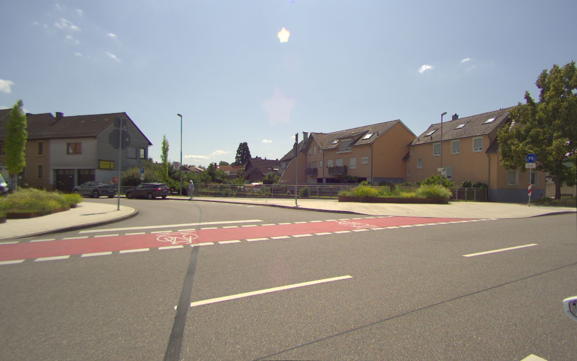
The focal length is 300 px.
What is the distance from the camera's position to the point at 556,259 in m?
5.89

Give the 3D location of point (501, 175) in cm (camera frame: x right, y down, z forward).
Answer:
(2132, -72, 2990)

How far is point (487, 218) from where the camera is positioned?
12.0 m

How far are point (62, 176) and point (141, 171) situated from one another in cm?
1185

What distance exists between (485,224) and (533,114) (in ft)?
66.1

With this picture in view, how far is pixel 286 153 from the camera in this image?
2554 inches

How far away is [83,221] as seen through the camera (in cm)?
933

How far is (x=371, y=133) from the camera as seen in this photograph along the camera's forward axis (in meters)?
41.3

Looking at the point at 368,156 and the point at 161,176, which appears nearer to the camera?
the point at 161,176

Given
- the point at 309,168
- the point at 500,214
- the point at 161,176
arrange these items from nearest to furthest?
the point at 500,214 < the point at 161,176 < the point at 309,168

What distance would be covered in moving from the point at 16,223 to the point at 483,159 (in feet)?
118

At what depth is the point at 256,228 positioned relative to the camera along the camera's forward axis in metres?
8.91

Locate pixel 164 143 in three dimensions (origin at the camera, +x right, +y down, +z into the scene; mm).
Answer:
(-14815, -4404, 34760)

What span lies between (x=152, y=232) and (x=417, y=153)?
3741 cm

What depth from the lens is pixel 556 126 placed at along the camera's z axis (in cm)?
2334

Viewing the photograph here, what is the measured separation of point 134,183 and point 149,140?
358 inches

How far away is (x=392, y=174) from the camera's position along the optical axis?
135 ft

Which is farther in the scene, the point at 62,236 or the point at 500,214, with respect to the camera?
the point at 500,214

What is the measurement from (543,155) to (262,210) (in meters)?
24.1

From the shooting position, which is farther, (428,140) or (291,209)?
(428,140)

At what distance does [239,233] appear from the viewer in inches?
323

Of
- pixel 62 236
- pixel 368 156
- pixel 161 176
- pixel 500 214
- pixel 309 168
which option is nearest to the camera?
pixel 62 236

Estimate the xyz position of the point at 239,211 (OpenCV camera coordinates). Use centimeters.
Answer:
(-238, 128, 1369)
